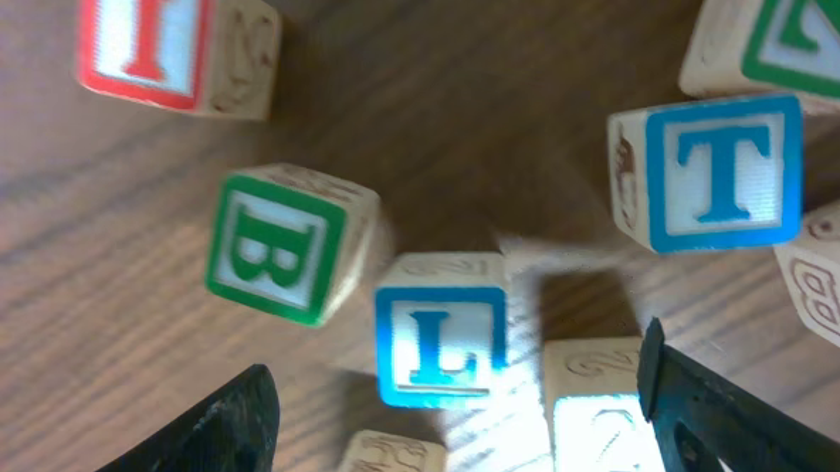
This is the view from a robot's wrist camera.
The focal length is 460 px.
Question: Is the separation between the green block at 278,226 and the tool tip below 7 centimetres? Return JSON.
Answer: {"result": true}

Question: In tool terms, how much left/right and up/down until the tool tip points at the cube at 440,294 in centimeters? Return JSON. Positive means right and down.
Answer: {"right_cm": -0.2, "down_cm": -1.6}

